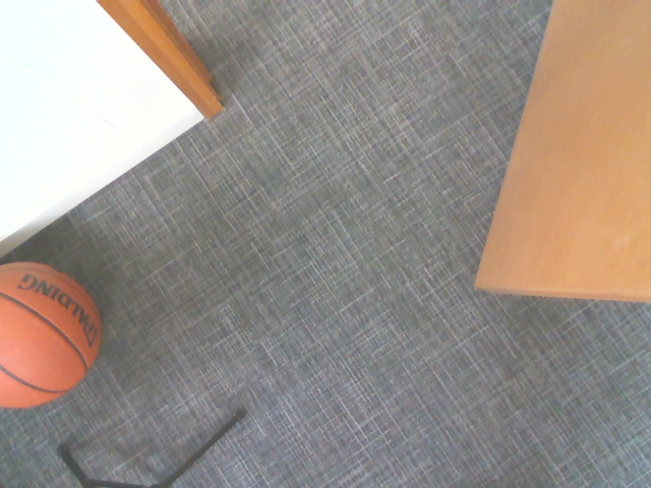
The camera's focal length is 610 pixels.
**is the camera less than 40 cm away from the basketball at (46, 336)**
No.

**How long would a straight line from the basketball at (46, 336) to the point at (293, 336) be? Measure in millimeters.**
369 mm.

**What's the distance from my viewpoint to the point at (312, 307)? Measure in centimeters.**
101.9 cm.

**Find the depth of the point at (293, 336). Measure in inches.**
40.0 in.

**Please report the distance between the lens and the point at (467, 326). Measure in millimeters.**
1006 mm.

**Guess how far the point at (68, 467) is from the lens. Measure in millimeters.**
1013 mm.

